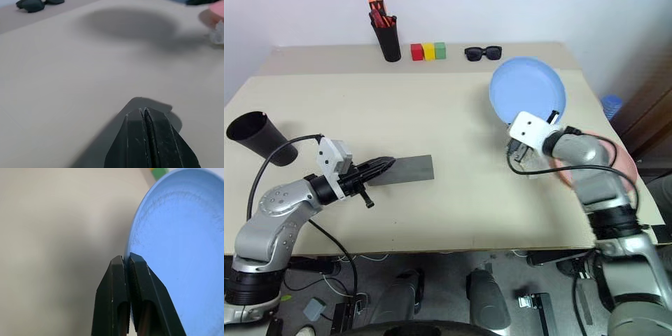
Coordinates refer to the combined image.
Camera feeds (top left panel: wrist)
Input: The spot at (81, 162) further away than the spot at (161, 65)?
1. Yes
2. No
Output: 2
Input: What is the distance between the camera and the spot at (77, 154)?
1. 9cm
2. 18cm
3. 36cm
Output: 2
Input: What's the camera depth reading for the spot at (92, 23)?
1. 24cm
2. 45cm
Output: 2
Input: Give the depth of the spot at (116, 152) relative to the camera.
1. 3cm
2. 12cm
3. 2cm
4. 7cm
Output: 4
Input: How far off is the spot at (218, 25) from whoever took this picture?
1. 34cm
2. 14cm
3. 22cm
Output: 1
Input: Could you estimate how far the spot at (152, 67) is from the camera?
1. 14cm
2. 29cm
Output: 2
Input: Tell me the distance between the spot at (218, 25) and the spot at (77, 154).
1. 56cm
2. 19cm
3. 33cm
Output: 3
